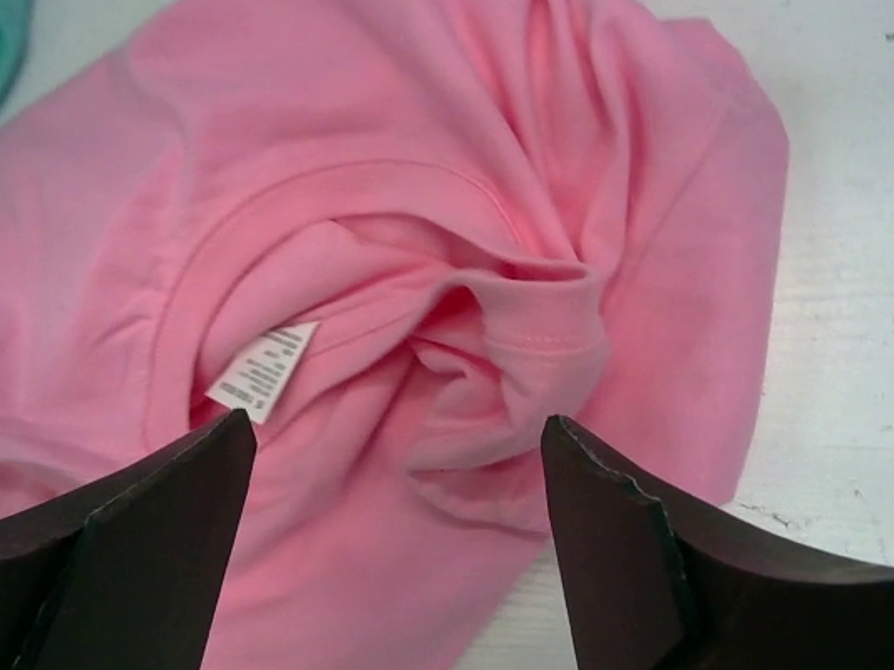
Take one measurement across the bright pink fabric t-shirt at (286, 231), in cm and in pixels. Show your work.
Physical size ≈ 22.8 cm
Edge pixels: (137, 34), (533, 558)
Size in the image = √((533 − 137)² + (558 − 34)²) = 657 px
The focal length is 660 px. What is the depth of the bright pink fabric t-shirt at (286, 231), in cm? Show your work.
Depth = focal length × physical size ÷ size in the image = 660 × 22.8 ÷ 657 = 22.9 cm
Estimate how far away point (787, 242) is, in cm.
21.7
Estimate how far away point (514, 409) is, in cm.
16.8
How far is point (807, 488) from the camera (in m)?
0.21
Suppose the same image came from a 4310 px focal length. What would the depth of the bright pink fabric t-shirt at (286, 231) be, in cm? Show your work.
Depth = focal length × physical size ÷ size in the image = 4310 × 22.8 ÷ 657 = 149.6 cm
